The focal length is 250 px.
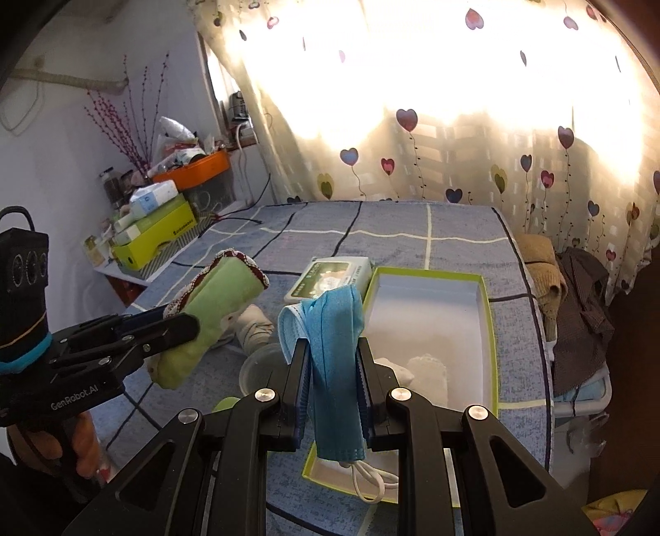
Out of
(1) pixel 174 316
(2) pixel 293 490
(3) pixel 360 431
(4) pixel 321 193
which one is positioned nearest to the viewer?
(3) pixel 360 431

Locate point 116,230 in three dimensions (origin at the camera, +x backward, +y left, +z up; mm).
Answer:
(-569, 659, 154)

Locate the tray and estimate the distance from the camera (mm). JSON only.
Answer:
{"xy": [488, 332], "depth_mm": 241}

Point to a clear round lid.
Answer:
(258, 367)

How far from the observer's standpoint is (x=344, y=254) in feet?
1.481

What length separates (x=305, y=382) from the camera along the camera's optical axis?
92 mm

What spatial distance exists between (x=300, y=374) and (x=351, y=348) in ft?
0.081

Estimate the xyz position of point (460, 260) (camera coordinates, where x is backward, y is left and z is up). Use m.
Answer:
(-0.378, -0.215, 0.033)

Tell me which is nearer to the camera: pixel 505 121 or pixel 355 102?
pixel 505 121

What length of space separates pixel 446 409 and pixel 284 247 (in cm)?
47.3

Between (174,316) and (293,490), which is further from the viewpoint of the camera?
(293,490)

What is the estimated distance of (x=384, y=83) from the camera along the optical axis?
0.484 metres

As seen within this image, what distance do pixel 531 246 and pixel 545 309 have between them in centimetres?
16.2

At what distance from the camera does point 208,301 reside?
0.155 metres

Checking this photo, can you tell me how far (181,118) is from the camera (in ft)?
2.355

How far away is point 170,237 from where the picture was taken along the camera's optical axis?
678mm

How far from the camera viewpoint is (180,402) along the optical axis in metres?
0.262

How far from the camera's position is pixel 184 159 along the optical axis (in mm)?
663

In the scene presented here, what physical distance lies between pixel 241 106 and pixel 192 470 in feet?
3.184

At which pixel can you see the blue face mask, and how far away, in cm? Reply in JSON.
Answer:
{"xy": [334, 330], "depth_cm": 10.7}
